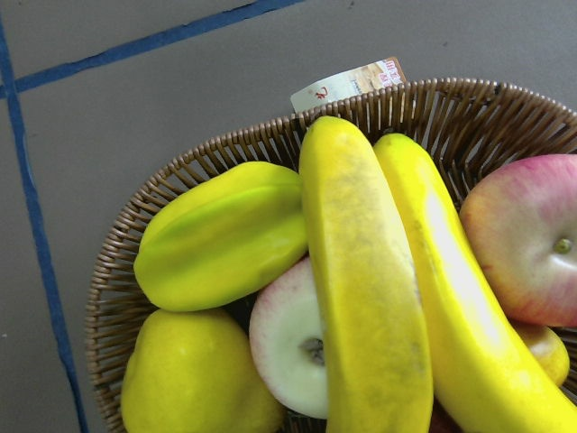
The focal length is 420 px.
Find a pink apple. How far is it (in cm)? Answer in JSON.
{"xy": [519, 212], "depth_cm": 18.0}
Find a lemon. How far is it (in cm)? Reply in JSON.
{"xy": [193, 381], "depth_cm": 19.5}
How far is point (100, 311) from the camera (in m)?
0.239
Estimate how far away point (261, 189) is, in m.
0.201
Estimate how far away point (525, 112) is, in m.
0.217
